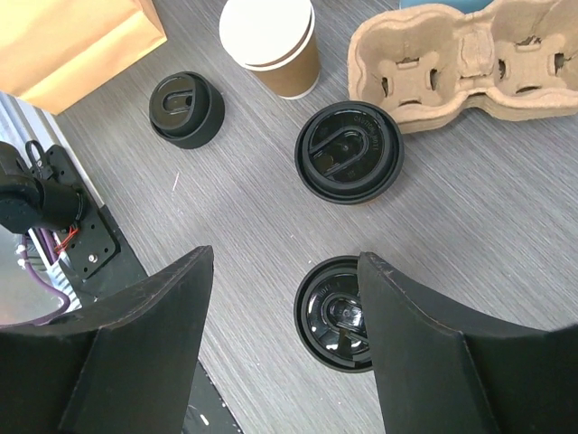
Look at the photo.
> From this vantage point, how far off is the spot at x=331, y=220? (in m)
Roughly 0.383 m from the viewpoint.
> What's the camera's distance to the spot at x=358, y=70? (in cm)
Approximately 32.3 cm.
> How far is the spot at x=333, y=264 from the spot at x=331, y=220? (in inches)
Roughly 4.3 in in a straight line.
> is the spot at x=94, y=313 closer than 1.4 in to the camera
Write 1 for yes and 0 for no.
0
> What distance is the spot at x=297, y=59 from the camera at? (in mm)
Close to 330 mm.
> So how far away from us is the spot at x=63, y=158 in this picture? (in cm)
Maybe 49.9 cm.
